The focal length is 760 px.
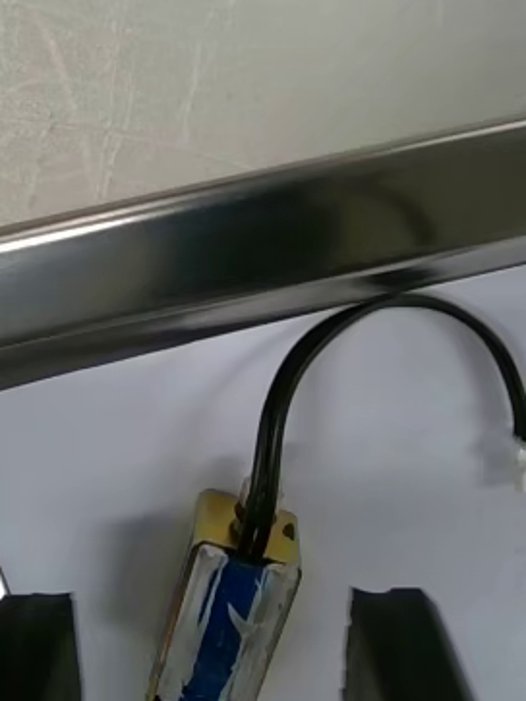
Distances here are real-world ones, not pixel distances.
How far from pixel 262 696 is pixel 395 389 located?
5.7 centimetres

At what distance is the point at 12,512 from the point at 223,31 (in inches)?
3.06

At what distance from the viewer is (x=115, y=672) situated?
0.422 feet

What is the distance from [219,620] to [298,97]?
0.240 ft

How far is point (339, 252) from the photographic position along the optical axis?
7.8 centimetres

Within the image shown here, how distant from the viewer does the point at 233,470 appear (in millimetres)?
118

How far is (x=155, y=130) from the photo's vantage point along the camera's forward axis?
103mm

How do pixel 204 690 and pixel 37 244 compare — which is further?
pixel 204 690

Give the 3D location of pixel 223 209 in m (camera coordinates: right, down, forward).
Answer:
(-0.004, -0.014, 0.076)

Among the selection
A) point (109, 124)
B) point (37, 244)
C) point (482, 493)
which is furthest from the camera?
point (482, 493)

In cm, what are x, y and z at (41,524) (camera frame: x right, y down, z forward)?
(-3.4, 2.6, 11.8)

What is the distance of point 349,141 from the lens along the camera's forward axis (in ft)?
0.344

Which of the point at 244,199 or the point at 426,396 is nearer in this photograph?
the point at 244,199

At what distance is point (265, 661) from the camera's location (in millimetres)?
114

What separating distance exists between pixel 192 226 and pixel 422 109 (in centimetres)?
4.6

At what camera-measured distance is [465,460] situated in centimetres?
12.1

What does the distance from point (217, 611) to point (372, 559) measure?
0.029 meters

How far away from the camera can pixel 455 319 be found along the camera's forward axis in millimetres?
113

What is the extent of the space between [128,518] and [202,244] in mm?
58

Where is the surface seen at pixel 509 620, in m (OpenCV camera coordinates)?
(0.040, 0.043, 0.131)

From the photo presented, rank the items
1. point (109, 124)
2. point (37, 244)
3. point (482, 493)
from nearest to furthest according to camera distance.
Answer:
1. point (37, 244)
2. point (109, 124)
3. point (482, 493)

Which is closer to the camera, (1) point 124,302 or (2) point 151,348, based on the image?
(1) point 124,302

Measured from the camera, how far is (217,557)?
0.350 feet
